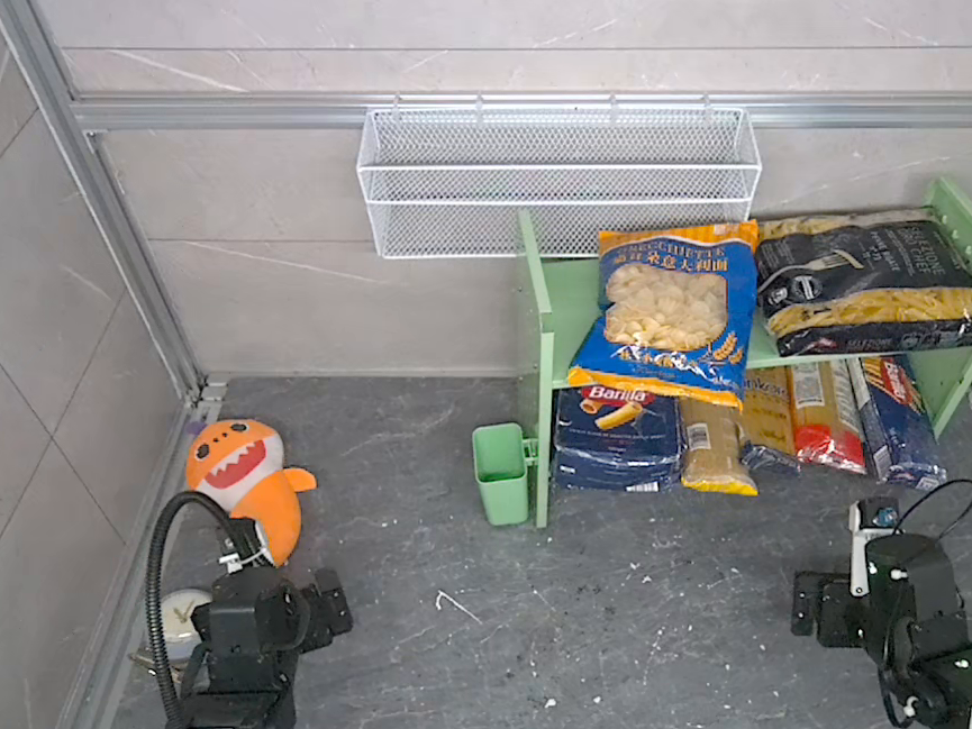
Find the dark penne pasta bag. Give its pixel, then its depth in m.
(838, 281), 0.857 m
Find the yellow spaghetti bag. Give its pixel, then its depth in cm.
(714, 430), 96.1 cm
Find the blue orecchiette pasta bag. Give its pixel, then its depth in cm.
(673, 315), 82.5 cm
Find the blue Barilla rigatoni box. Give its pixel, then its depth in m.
(602, 437), 0.920 m
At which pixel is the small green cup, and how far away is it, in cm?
(506, 454), 103.2 cm
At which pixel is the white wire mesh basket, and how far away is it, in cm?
(480, 167), 93.5 cm
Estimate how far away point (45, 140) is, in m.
0.921
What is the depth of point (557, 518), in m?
1.064
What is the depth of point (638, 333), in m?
0.807
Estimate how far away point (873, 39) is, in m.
0.897
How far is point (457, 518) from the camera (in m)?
1.068
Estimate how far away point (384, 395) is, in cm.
121.4
